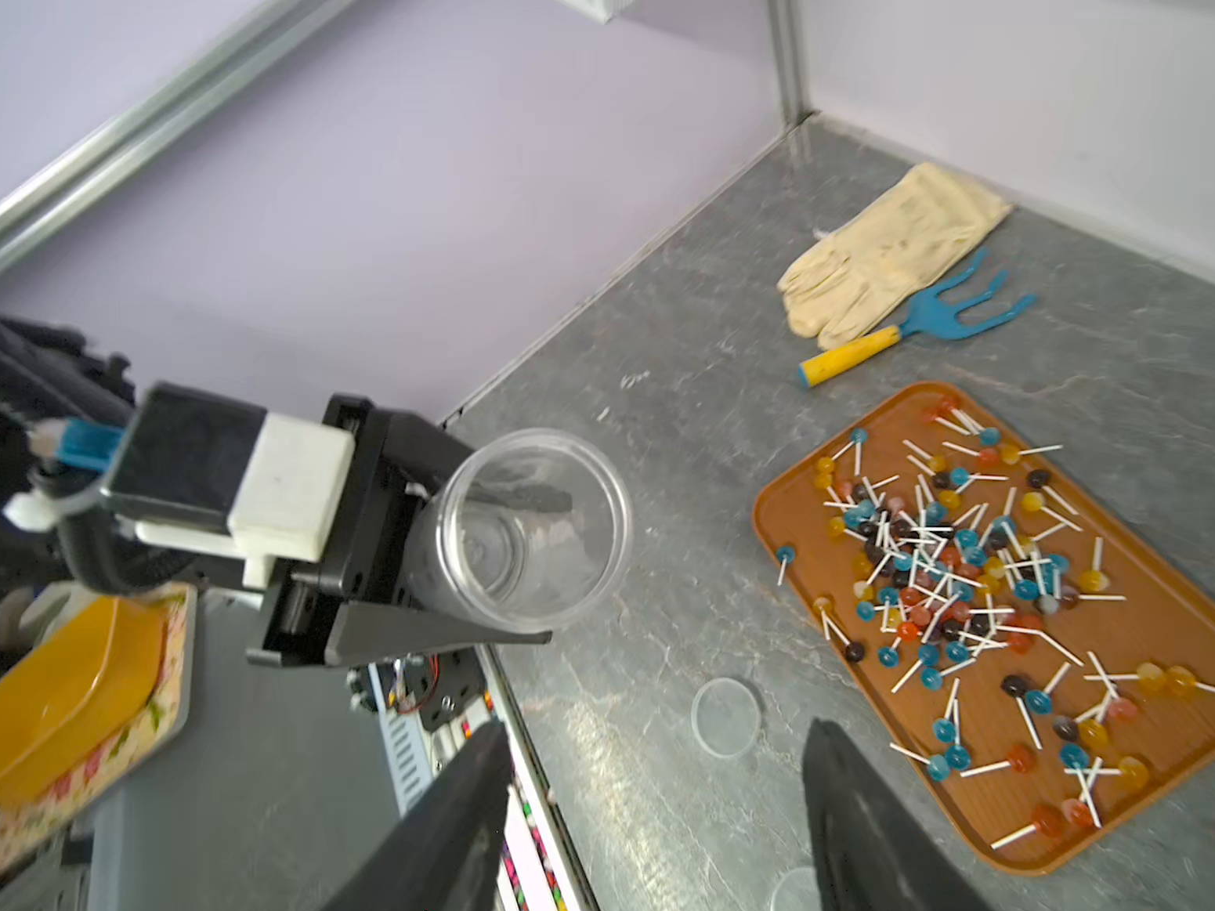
> Tell me the width of the tray at 1198,652 in the real world. Measure in centimetres. Leave out the unit.
22.3
> What distance is the tray at 1198,652 from the camera at (centimetres)? Leave out the unit.
34.8
